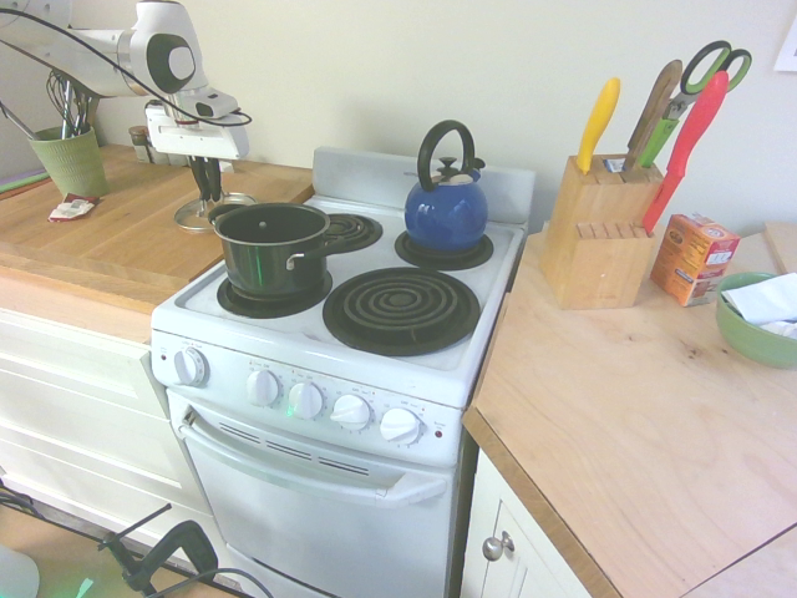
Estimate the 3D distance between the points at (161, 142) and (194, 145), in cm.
7.8
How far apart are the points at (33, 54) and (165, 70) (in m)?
0.161
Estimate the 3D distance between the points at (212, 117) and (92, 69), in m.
0.180
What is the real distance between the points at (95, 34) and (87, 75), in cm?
6.1
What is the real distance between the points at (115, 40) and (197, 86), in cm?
14.1
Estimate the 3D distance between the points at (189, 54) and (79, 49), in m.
0.153
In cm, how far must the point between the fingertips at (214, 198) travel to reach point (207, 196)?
1.6
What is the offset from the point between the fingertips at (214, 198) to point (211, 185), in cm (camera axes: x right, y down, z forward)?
0.5, -2.0, -3.2
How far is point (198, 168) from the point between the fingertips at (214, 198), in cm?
6.8
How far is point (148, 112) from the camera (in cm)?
91.9
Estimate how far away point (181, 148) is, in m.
0.924
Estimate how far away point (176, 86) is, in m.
0.766
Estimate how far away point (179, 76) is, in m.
0.763
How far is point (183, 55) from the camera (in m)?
0.768
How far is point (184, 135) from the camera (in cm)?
90.4
